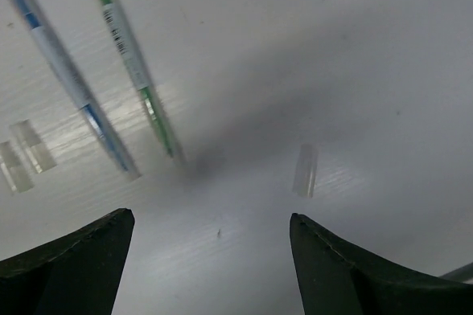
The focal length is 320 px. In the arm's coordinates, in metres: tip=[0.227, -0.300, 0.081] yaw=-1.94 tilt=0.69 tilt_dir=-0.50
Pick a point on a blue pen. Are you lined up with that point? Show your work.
Blue pen: pixel (49, 44)
Going straight down, the gripper lands at: (202, 189)
Error right in the picture ~ -0.090 m
Error up in the picture ~ 0.088 m
Picture right, in the arm's axes = (cos(yaw), sin(yaw)) = (cos(-1.94), sin(-1.94)) = (-0.361, -0.933)
Picture up, in the arm's axes = (-sin(yaw), cos(yaw)) = (0.933, -0.361)
Move = error right * picture right + error up * picture up = -0.090 * (-0.361, -0.933) + 0.088 * (0.933, -0.361) = (0.115, 0.052) m
New position = tip + move = (0.227, -0.300) + (0.115, 0.052) = (0.342, -0.248) m
Length of the move = sqrt(0.115**2 + 0.052**2) = 0.126 m
Lined up (within 0.02 m)? 0.126 >= 0.02, so no
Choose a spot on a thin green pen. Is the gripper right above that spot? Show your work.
Thin green pen: pixel (113, 16)
Going straight down, the gripper lands at: (202, 189)
Error right in the picture ~ -0.052 m
Error up in the picture ~ 0.104 m
Picture right, in the arm's axes = (cos(yaw), sin(yaw)) = (cos(-1.94), sin(-1.94)) = (-0.361, -0.933)
Picture up, in the arm's axes = (-sin(yaw), cos(yaw)) = (0.933, -0.361)
Move = error right * picture right + error up * picture up = -0.052 * (-0.361, -0.933) + 0.104 * (0.933, -0.361) = (0.116, 0.011) m
New position = tip + move = (0.227, -0.300) + (0.116, 0.011) = (0.343, -0.289) m
Length of the move = sqrt(0.116**2 + 0.011**2) = 0.117 m
Lined up (within 0.02 m)? 0.117 >= 0.02, so no
